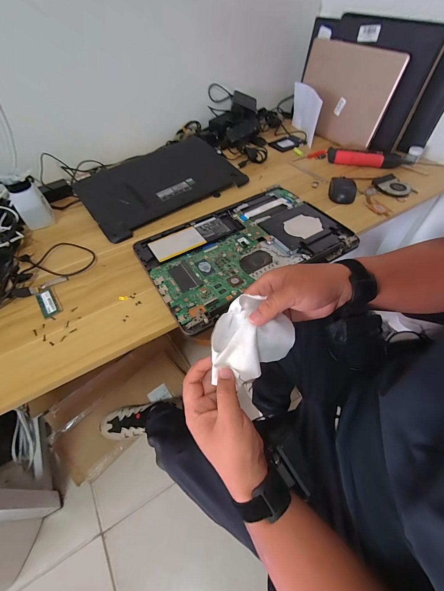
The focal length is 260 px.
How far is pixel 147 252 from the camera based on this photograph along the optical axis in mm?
503

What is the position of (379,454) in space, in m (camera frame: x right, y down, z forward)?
(0.188, 0.190, 0.311)

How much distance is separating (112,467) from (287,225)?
0.939 metres

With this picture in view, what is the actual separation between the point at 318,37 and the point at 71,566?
163.6 centimetres

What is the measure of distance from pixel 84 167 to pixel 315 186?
62.2cm

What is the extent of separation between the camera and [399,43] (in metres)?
0.577

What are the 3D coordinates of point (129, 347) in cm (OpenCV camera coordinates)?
(-14.6, 8.2, 41.1)

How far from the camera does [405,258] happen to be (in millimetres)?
330

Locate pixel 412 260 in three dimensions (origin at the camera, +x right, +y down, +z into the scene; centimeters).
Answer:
(23.8, -4.4, 32.7)

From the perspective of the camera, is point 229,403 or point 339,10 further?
point 339,10

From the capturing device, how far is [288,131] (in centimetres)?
80.4

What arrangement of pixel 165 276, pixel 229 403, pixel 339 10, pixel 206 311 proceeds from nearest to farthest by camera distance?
pixel 229 403 < pixel 206 311 < pixel 165 276 < pixel 339 10

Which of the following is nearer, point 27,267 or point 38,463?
point 27,267

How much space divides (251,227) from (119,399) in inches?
32.36

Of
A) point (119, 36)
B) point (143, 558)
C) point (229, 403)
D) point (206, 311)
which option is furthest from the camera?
point (143, 558)

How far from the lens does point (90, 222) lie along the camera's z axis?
1.908ft

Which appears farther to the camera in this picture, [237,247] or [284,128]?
[284,128]

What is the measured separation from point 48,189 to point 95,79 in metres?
0.280

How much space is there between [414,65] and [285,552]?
2.909 ft

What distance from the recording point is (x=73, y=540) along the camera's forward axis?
2.548 feet

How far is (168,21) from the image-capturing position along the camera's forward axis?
0.504 metres

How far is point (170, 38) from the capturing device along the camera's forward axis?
543mm

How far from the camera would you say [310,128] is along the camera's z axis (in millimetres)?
737
